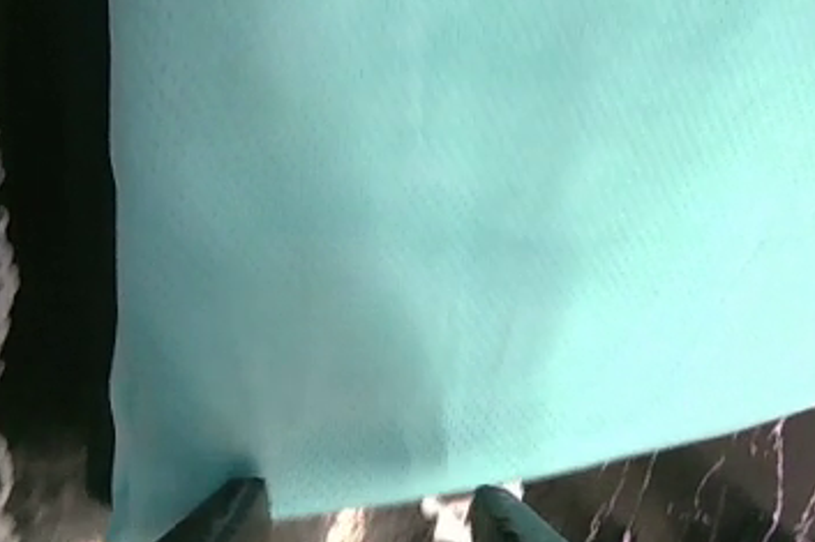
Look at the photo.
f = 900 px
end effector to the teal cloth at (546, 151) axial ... 0.034 m
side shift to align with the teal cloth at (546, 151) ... Right by 0.027 m
